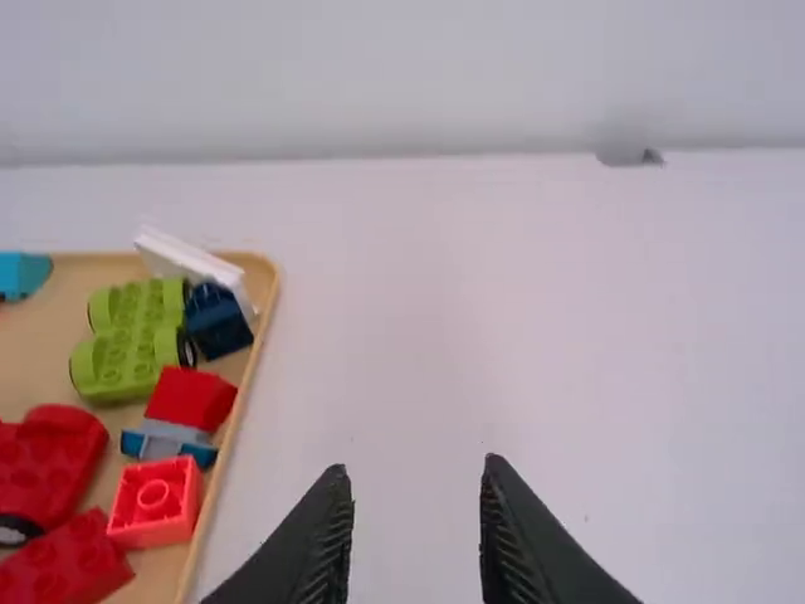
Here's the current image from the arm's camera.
Question: how far r the fingers from the tan tray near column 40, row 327
No need to be exact.
Answer: 34 centimeters

